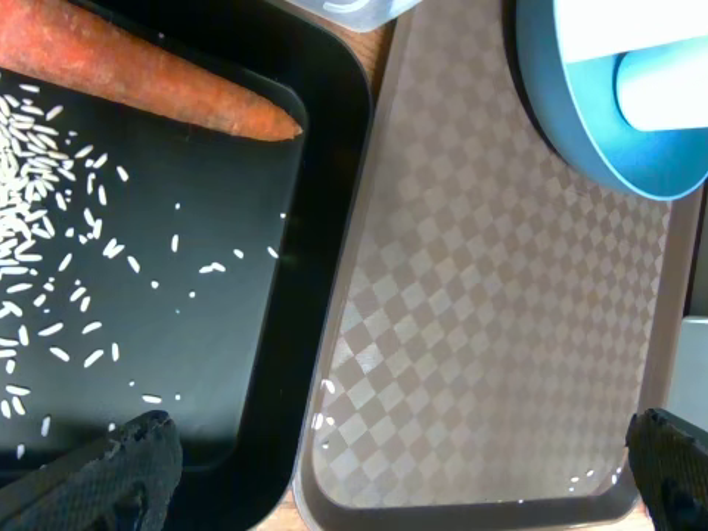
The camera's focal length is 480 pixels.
Question: depth check: point (285, 488) beyond point (494, 68)?
A: Yes B: No
Answer: B: No

Question: distance point (185, 148) and point (494, 68)
A: 75 centimeters B: 18 centimeters C: 36 centimeters D: 9 centimeters
Answer: B: 18 centimeters

Question: Find the distance between point (524, 370) and the camera.
A: 94 centimeters B: 171 centimeters C: 52 centimeters D: 29 centimeters
Answer: D: 29 centimeters

